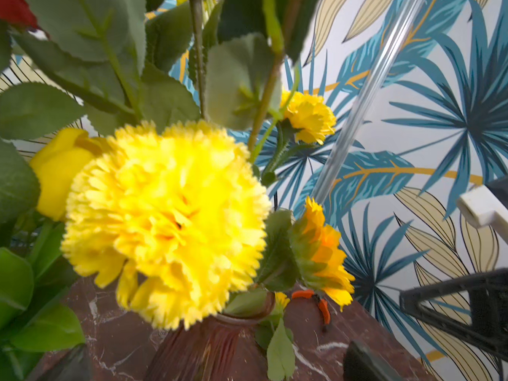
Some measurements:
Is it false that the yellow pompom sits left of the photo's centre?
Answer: No.
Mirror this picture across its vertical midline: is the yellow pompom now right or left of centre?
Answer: Right.
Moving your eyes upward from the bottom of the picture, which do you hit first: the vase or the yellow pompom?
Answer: The vase.
